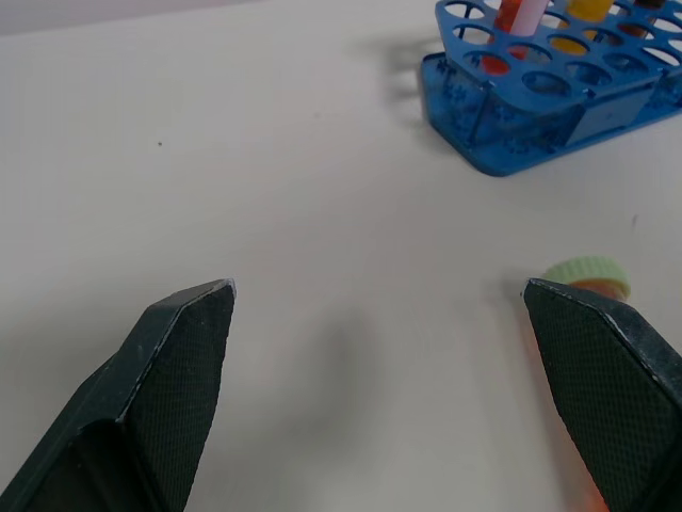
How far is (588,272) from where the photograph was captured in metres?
0.170

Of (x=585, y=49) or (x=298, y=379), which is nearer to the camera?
(x=298, y=379)

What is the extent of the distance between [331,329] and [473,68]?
17.4cm

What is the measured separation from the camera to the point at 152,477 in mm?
62

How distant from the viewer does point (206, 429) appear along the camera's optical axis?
8.1 centimetres

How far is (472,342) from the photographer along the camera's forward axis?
171mm

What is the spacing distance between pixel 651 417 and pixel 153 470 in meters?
0.074

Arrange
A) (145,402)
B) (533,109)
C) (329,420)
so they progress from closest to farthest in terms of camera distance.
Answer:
(145,402)
(329,420)
(533,109)

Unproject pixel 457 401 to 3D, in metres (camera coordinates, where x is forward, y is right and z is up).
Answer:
(0.155, 0.044, -0.053)

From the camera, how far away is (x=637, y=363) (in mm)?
64

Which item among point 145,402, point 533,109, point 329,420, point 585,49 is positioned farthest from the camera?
point 585,49

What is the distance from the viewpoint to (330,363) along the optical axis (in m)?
0.159

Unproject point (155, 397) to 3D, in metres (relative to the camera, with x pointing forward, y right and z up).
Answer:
(0.063, -0.028, -0.021)

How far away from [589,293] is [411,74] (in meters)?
0.275

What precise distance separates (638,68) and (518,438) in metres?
0.249

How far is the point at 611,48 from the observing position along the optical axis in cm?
26.9

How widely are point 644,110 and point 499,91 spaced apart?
15.2 cm

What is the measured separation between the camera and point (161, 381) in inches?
2.57

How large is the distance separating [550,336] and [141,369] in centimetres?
7.9

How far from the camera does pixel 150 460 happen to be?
0.201 feet

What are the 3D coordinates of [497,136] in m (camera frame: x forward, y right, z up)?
(0.258, 0.097, 0.074)

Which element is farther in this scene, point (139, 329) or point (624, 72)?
point (624, 72)
